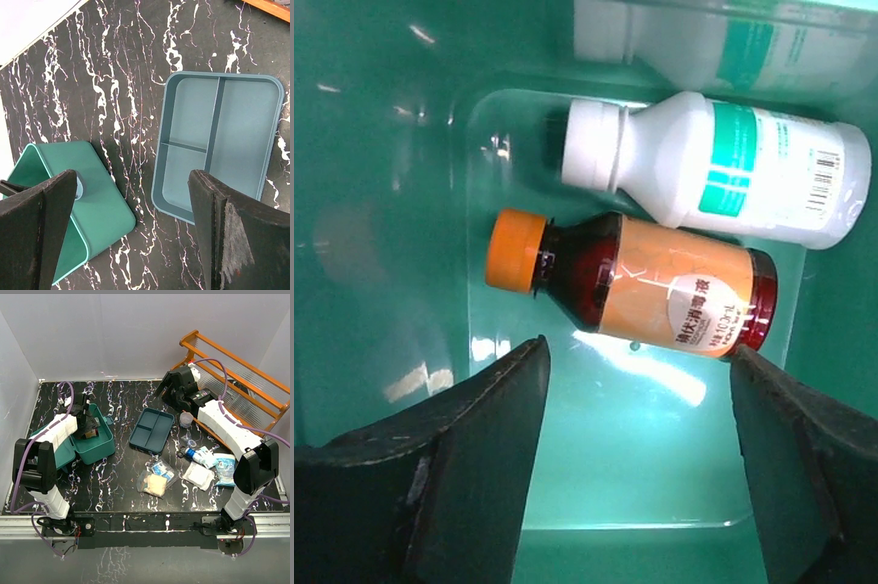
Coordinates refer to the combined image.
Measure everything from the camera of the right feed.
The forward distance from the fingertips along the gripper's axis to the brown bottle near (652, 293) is 2.7cm.
